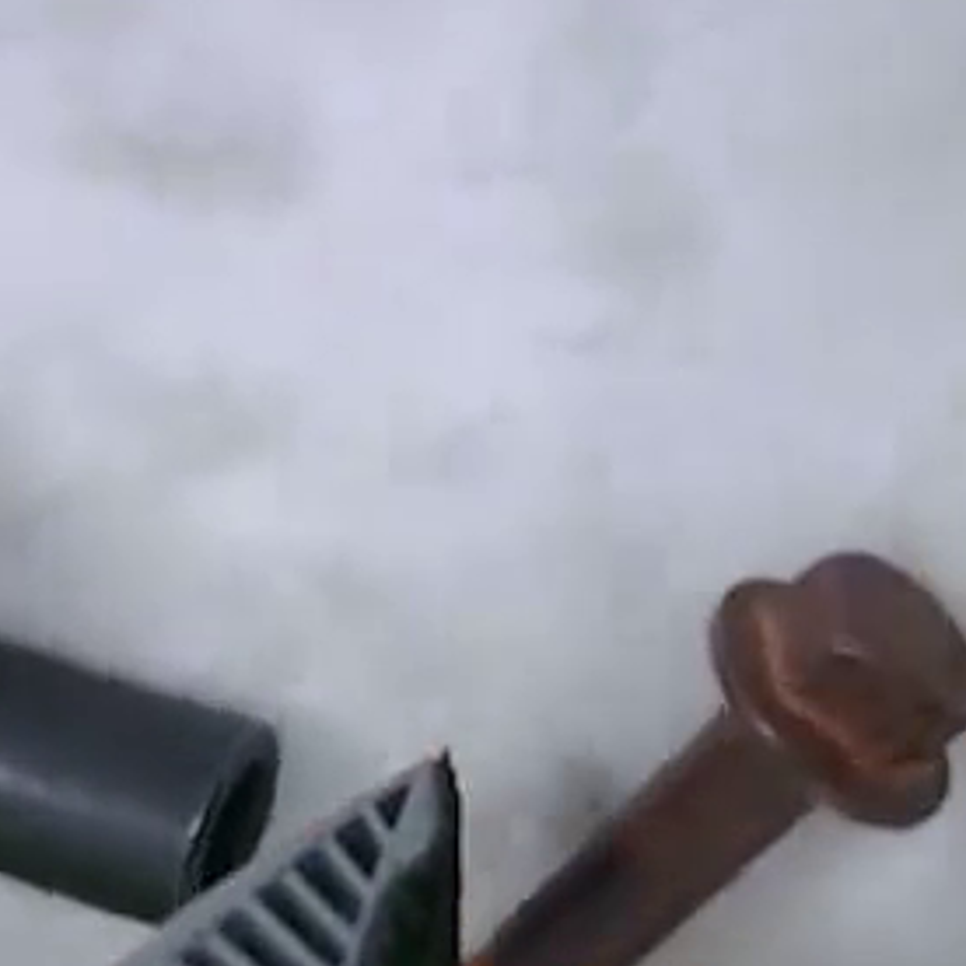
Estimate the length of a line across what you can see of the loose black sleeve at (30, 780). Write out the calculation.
Real size ≈ 2.0 cm
Opposite edges: (2, 873), (68, 659)
Apparent size = √((68 − 2)² + (873 − 659)²) = 224 px
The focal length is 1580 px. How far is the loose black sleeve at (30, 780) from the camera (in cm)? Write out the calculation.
Distance = focal length × real size ÷ apparent size = 1580 × 2.0 ÷ 224 = 14.1 cm
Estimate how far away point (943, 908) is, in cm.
14.4
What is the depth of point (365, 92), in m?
0.129
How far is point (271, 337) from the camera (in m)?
0.139
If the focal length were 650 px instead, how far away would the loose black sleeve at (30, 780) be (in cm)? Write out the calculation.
Distance = focal length × real size ÷ apparent size = 650 × 2.0 ÷ 224 = 5.8 cm
